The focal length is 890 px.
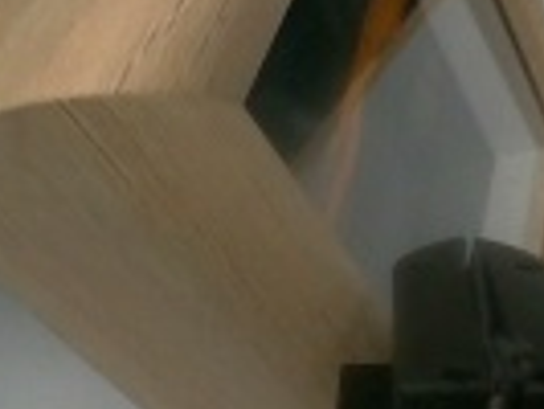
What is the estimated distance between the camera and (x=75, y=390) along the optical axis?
19.8 centimetres

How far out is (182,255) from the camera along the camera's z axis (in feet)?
0.247

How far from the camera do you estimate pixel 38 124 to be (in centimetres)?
6.8

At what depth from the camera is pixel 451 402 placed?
7.2 centimetres

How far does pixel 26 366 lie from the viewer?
0.671 ft

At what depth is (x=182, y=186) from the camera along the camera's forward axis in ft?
0.231

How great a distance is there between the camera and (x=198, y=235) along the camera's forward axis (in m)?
0.074
